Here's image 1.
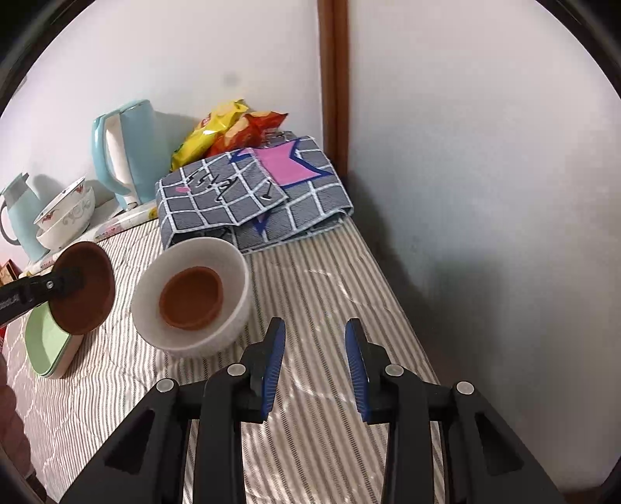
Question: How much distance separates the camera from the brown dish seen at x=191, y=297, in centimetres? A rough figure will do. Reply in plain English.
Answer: In camera coordinates, the brown dish seen at x=191, y=297 has a depth of 21 centimeters.

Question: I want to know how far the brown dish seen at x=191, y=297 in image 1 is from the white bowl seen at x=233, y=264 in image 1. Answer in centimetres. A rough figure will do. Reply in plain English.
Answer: The white bowl seen at x=233, y=264 in image 1 lies at a distance from the brown dish seen at x=191, y=297 in image 1 of about 6 centimeters.

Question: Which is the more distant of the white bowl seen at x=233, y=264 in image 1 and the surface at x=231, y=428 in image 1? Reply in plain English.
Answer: Seen from the camera, of the white bowl seen at x=233, y=264 in image 1 and the surface at x=231, y=428 in image 1 the further one is the white bowl seen at x=233, y=264 in image 1.

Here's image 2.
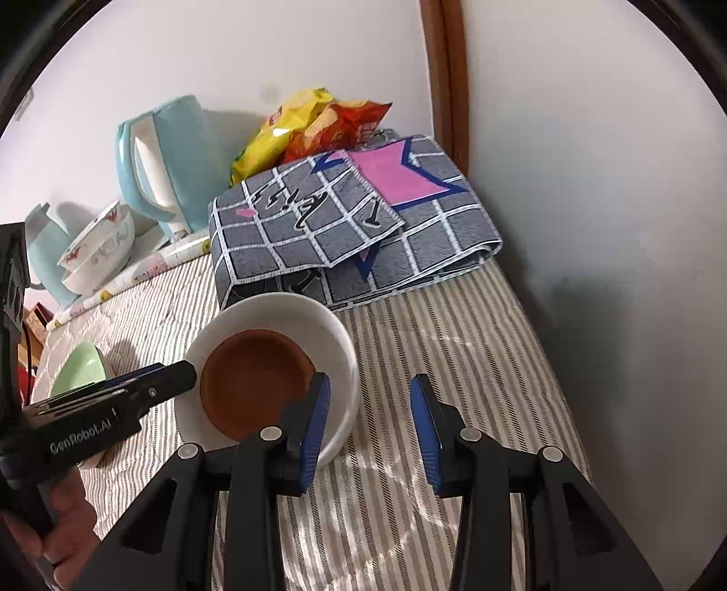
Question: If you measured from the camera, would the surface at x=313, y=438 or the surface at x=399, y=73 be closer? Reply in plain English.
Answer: The nearer to the camera, of the surface at x=313, y=438 and the surface at x=399, y=73, is the surface at x=313, y=438.

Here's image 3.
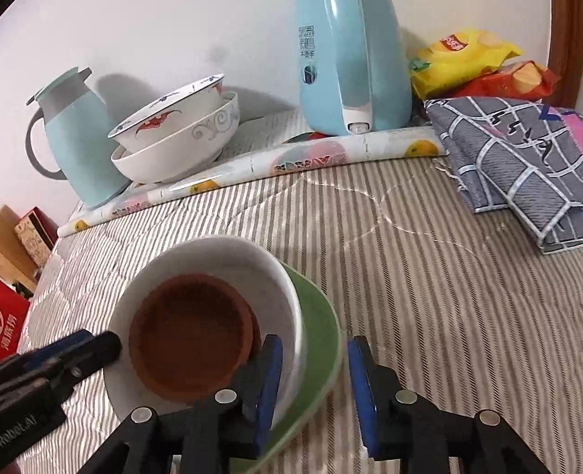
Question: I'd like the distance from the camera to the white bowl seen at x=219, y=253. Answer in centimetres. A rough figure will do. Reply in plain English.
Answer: Along the camera's viewing axis, the white bowl seen at x=219, y=253 is 16 centimeters out.

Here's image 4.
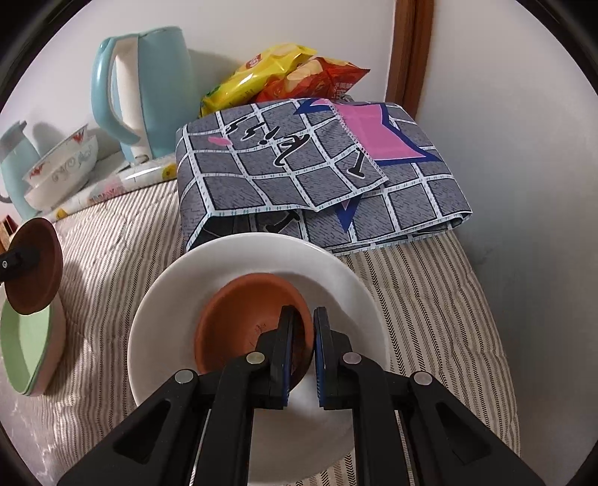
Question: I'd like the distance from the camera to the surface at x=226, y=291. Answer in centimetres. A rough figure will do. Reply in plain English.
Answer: Looking through the camera, the surface at x=226, y=291 is about 12 centimeters away.

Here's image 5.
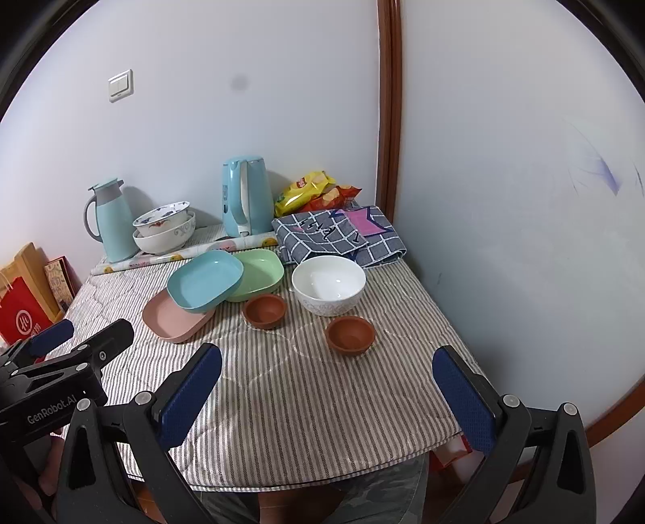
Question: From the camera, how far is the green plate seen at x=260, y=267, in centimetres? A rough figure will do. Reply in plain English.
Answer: The distance between the lens and the green plate seen at x=260, y=267 is 53 centimeters.

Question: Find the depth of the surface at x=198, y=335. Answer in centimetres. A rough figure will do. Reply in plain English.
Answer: The distance from the camera to the surface at x=198, y=335 is 38 centimeters.

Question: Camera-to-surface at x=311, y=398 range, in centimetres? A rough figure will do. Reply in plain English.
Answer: From where the picture was taken, the surface at x=311, y=398 is about 30 centimeters away.

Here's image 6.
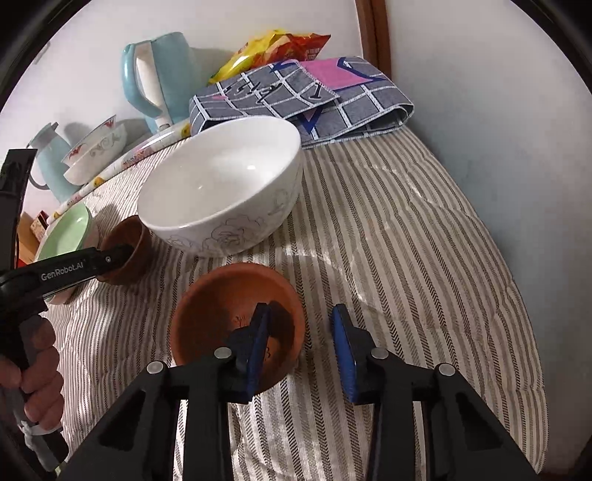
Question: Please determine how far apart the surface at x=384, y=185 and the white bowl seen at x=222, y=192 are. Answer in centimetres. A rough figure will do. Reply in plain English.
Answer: A string stretched from the surface at x=384, y=185 to the white bowl seen at x=222, y=192 would measure 14 centimeters.

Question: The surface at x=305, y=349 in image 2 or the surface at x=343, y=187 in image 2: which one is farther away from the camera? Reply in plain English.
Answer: Of the two, the surface at x=305, y=349 in image 2 and the surface at x=343, y=187 in image 2, the farther is the surface at x=343, y=187 in image 2.

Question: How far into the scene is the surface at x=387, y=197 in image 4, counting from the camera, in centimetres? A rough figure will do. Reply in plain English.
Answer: The surface at x=387, y=197 in image 4 appears at a camera distance of 19 centimeters.

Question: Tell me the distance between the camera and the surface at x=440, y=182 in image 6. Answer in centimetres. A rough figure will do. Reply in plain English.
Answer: The camera depth at the surface at x=440, y=182 in image 6 is 17 centimeters.

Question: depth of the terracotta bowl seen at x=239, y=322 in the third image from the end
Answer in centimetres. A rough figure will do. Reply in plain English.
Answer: The camera sees the terracotta bowl seen at x=239, y=322 in the third image from the end at a depth of 13 centimeters.

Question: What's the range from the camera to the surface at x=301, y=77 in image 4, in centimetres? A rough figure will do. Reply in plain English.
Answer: The camera depth at the surface at x=301, y=77 in image 4 is 19 centimeters.

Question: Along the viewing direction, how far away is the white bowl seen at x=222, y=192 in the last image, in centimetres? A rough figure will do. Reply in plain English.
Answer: The camera depth at the white bowl seen at x=222, y=192 in the last image is 18 centimeters.

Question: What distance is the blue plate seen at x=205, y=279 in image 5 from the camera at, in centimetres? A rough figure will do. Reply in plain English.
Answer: The distance between the camera and the blue plate seen at x=205, y=279 in image 5 comes out to 44 centimeters.

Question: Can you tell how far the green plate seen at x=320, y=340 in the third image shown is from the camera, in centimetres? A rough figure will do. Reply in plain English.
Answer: Measured from the camera, the green plate seen at x=320, y=340 in the third image shown is 14 centimeters away.

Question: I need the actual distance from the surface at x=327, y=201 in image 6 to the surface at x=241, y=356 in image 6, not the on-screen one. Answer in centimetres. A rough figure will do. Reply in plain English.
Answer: Measured in 3D, the distance from the surface at x=327, y=201 in image 6 to the surface at x=241, y=356 in image 6 is 13 centimeters.

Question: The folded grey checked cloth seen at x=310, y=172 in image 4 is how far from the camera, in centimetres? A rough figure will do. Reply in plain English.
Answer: Along the camera's viewing axis, the folded grey checked cloth seen at x=310, y=172 in image 4 is 19 centimeters out.

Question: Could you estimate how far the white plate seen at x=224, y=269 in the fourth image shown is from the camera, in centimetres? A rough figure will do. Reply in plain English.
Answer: From the lens, the white plate seen at x=224, y=269 in the fourth image shown is about 12 centimeters away.

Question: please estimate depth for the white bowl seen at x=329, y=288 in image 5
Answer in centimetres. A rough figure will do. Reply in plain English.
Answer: The white bowl seen at x=329, y=288 in image 5 is at a depth of 45 centimeters.

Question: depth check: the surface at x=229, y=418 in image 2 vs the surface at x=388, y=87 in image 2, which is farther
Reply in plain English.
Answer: Of the surface at x=229, y=418 in image 2 and the surface at x=388, y=87 in image 2, the more distant from the viewpoint is the surface at x=388, y=87 in image 2.

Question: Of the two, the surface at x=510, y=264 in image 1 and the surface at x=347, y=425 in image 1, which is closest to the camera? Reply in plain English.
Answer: Comparing the surface at x=510, y=264 in image 1 and the surface at x=347, y=425 in image 1, the smaller distance from the camera belongs to the surface at x=347, y=425 in image 1.

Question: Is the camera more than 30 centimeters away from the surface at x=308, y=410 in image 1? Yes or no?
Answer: no

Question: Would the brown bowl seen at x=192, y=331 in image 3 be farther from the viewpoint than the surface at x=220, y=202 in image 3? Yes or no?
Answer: no

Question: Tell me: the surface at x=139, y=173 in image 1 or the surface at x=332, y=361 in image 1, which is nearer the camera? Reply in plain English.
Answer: Of the surface at x=139, y=173 in image 1 and the surface at x=332, y=361 in image 1, the lower depth value goes to the surface at x=332, y=361 in image 1.

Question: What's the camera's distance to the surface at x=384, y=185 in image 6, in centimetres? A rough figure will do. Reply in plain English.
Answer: The estimated depth of the surface at x=384, y=185 in image 6 from the camera is 18 centimeters.

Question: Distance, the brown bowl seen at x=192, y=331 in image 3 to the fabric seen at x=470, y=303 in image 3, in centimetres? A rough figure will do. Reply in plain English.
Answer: From the brown bowl seen at x=192, y=331 in image 3 to the fabric seen at x=470, y=303 in image 3 it is 19 centimeters.

